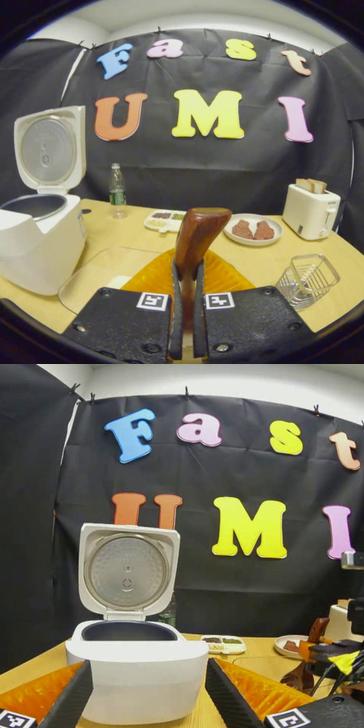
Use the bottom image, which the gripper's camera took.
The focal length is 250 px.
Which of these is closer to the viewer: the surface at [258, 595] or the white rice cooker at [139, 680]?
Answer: white rice cooker at [139, 680]
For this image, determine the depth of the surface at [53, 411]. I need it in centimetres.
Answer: 95.6
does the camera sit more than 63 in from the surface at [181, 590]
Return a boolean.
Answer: False
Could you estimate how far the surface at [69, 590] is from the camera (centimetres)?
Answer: 102.4
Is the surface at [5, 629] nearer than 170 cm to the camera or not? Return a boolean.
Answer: True
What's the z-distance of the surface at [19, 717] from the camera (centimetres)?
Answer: 5.4
